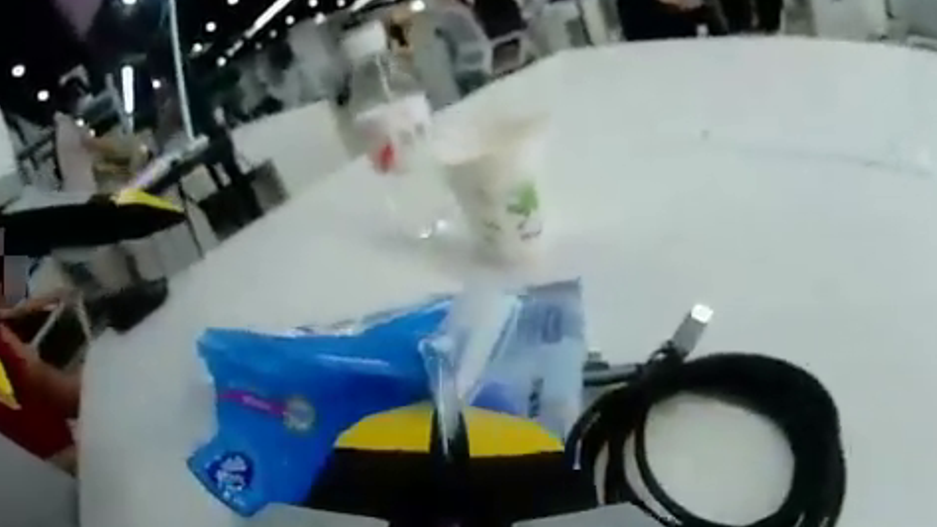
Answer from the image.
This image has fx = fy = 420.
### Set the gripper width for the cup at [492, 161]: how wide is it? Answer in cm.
5.4 cm, roughly.

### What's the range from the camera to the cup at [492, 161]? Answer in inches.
Roughly 9.6 in.

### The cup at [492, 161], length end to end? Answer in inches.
3.7 in or so.

